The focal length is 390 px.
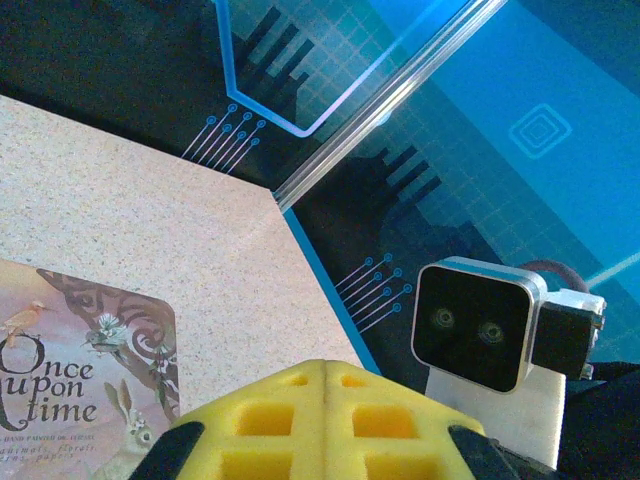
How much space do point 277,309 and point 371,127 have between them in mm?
449

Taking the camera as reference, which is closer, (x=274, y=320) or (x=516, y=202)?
(x=274, y=320)

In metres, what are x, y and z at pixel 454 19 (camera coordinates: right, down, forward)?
(0.256, -0.419, 0.734)

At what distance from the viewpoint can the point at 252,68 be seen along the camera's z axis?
2.095 ft

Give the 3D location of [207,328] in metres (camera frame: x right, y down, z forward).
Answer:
(-0.141, 0.111, 0.487)

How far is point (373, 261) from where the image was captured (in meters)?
0.80

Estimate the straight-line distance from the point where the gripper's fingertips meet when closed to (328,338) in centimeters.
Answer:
60.1

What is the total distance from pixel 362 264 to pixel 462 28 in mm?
493

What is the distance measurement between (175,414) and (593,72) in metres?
0.76

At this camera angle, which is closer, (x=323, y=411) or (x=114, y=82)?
(x=323, y=411)

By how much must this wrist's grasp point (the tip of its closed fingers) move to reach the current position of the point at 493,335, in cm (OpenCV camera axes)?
(5.9, -0.1, 4.1)

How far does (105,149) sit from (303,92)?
356mm

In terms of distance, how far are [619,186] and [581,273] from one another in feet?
0.47

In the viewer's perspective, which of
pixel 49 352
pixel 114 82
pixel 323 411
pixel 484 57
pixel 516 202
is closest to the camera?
pixel 323 411

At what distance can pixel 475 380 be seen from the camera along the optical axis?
13.8 centimetres

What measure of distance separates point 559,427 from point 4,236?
45.8cm

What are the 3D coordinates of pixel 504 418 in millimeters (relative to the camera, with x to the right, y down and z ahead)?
(68, 66, 142)

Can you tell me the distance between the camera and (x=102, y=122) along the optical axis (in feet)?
1.93

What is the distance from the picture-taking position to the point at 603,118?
60.4 centimetres

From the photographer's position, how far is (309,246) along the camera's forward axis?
2.878 feet

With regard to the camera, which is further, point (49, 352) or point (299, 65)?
point (299, 65)

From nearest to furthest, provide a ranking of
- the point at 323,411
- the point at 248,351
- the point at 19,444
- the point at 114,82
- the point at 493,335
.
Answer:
the point at 323,411 < the point at 493,335 < the point at 19,444 < the point at 248,351 < the point at 114,82

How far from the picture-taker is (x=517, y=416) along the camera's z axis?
5.51 inches

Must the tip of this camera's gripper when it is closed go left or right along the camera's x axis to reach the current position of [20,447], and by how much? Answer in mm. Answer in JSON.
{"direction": "left", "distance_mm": 167}

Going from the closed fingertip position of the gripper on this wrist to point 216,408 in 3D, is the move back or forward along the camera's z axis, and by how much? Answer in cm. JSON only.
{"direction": "back", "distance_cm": 2.6}

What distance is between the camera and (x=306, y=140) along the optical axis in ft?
2.74

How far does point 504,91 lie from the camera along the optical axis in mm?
694
